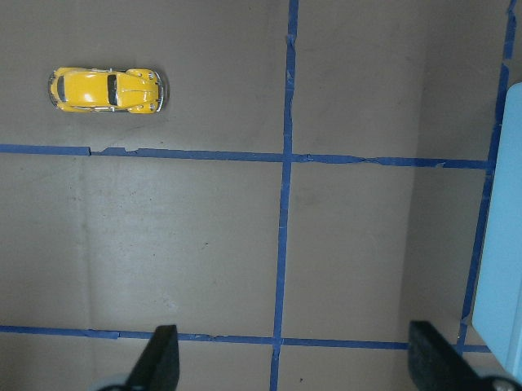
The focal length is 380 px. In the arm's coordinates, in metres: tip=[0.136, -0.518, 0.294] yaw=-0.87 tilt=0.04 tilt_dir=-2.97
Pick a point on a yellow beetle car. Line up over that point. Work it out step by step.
Yellow beetle car: pixel (78, 90)
Spot straight below the gripper: (277, 207)
Gap right in the picture ≈ -0.210 m
Gap up in the picture ≈ 0.138 m
Picture right, in the arm's axes = (cos(yaw), sin(yaw)) = (cos(-0.87), sin(-0.87)) = (0.645, -0.764)
Picture up, in the arm's axes = (-sin(yaw), cos(yaw)) = (0.764, 0.645)
Move = gap right × picture right + gap up × picture up = -0.210 × (0.645, -0.764) + 0.138 × (0.764, 0.645) = (-0.030, 0.249) m
Target = tip + move = (0.136, -0.518) + (-0.030, 0.249) = (0.106, -0.269) m
Distance to move = √((-0.030)² + 0.249²) = 0.251 m
Lined up already (within 0.02 m)? 0.251 ≥ 0.02, so no
